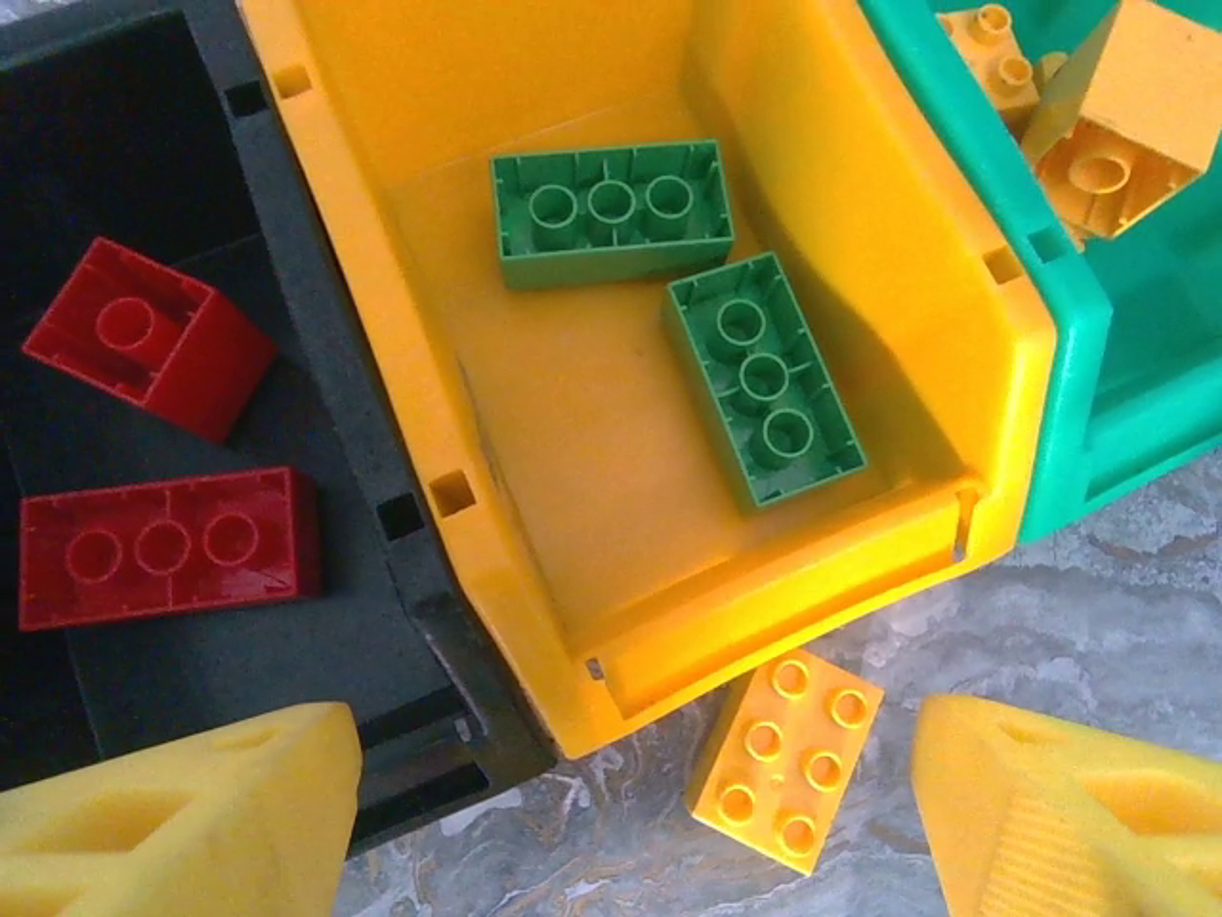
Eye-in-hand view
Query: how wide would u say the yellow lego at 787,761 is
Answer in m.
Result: 0.034 meters
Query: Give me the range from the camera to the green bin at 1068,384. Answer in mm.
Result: 151 millimeters
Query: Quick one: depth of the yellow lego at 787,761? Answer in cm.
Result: 18.2 centimeters
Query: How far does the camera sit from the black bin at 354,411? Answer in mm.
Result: 134 millimeters
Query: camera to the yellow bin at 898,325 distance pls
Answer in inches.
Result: 6.9 inches
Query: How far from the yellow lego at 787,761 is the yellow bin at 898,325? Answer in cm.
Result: 10.8 centimeters
